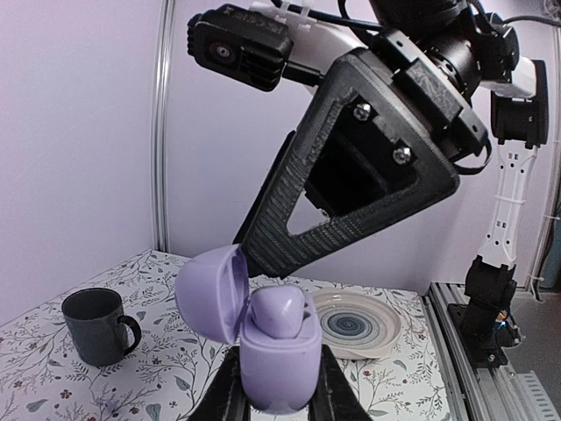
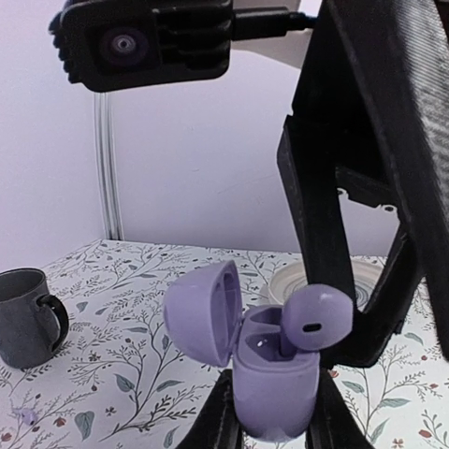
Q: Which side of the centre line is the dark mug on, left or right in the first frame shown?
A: left
